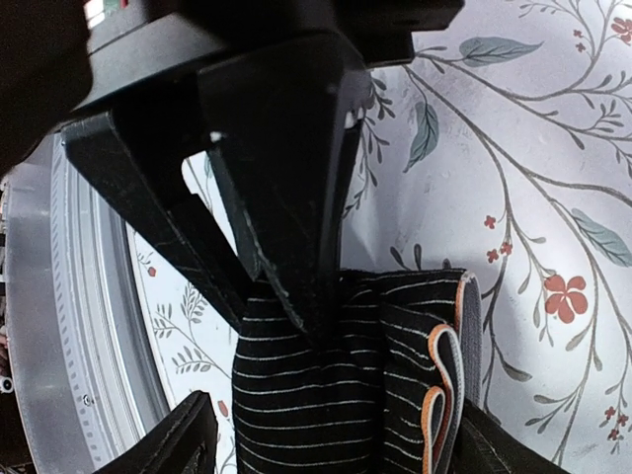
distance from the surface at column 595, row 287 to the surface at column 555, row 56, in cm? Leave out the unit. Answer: 8.0
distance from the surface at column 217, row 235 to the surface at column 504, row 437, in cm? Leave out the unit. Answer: 8.1
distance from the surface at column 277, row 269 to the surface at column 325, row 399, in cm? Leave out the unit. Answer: 3.8
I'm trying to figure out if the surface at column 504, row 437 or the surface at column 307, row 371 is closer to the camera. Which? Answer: surface at column 504, row 437
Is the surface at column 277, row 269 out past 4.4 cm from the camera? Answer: Yes
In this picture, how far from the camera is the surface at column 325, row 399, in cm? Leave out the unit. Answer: 7.9
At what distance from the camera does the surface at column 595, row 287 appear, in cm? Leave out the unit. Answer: 7.6
